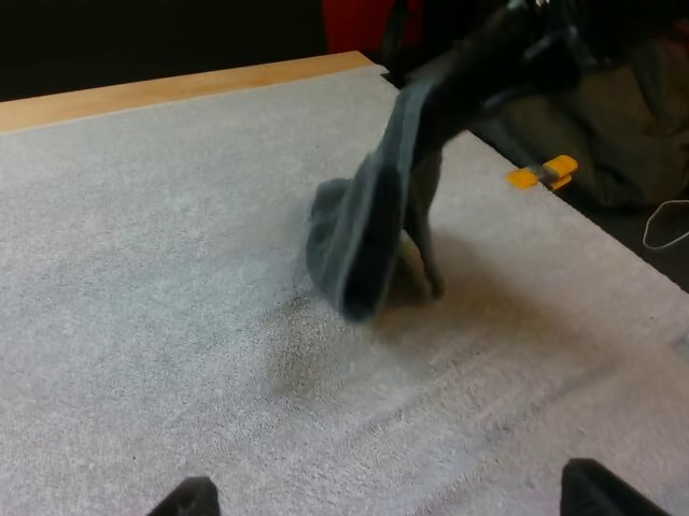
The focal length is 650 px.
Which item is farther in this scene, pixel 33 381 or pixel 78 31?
pixel 78 31

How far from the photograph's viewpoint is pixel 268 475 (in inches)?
15.91

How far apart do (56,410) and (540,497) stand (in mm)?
313

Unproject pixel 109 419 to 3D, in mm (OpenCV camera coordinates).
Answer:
(-152, 93, 406)

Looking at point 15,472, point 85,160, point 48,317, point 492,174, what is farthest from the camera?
point 492,174

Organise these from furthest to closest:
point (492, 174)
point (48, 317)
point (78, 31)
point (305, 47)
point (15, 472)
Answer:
point (305, 47)
point (78, 31)
point (492, 174)
point (48, 317)
point (15, 472)

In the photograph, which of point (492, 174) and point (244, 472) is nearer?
point (244, 472)

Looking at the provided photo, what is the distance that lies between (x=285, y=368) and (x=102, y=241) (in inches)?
6.88

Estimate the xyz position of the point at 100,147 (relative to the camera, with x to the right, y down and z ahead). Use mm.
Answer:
(-224, -106, 575)

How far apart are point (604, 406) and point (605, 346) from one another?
0.063 m

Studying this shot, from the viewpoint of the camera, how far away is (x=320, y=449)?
42.3cm

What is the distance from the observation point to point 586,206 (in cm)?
98.4

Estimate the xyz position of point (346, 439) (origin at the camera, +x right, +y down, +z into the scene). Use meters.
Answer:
(-0.007, 0.112, 0.433)

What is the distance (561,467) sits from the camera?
17.93 inches

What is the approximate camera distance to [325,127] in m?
0.671

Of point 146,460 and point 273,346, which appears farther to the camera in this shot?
point 273,346

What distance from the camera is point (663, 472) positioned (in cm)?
47.2

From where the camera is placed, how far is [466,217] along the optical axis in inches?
24.49

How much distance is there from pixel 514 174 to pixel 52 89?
56.0cm

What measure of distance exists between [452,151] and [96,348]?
41.5 centimetres

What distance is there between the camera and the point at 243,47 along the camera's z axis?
93.8cm

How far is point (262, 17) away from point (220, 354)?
0.629 metres

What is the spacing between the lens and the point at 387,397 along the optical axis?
462 millimetres
